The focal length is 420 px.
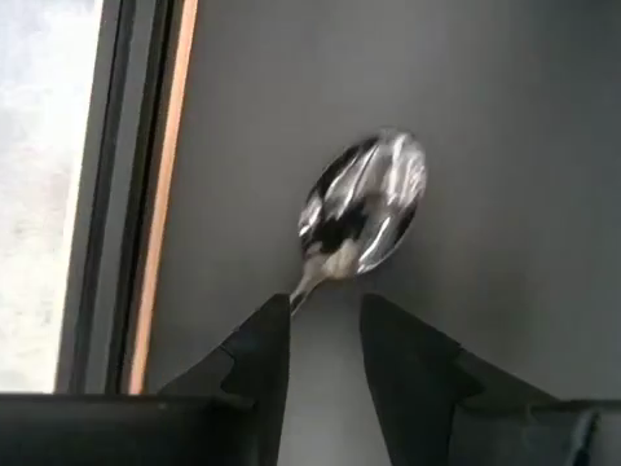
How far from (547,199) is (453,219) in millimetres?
31

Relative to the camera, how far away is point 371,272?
5.94 inches

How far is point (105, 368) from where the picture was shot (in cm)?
15.1

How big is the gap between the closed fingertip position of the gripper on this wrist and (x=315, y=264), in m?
0.035

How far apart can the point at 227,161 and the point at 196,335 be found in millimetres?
68

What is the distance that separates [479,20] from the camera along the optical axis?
14.5 centimetres

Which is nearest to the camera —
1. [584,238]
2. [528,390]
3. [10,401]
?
[10,401]

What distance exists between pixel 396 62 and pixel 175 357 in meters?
0.136

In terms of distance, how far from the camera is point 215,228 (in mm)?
157

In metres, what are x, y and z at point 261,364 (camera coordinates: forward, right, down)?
(0.067, -0.008, 0.021)

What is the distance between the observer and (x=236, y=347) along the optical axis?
0.237 ft

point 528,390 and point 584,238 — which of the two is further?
point 584,238

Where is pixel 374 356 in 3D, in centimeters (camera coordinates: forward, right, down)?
(9.3, 1.4, 2.7)

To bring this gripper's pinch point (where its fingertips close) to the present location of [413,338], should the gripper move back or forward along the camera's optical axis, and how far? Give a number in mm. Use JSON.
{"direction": "back", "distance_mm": 31}

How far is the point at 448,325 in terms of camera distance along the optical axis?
0.486ft

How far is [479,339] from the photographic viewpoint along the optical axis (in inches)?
5.78

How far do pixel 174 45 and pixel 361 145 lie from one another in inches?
3.09

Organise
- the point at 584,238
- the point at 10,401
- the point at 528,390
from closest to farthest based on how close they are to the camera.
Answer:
the point at 10,401, the point at 528,390, the point at 584,238

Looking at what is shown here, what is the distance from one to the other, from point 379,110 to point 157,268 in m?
0.101

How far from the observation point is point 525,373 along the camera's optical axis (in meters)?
0.145

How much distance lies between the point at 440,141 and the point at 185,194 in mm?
95

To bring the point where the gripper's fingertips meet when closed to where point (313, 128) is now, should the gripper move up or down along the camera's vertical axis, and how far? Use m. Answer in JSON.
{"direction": "up", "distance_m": 0.058}

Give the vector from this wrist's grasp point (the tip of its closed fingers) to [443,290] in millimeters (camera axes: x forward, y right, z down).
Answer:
(38, 43, 0)

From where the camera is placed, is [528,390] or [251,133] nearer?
[528,390]

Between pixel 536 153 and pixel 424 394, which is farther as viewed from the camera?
pixel 536 153

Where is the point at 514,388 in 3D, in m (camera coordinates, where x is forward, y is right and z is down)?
(0.062, 0.029, 0.023)

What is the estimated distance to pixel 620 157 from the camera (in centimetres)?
14.1
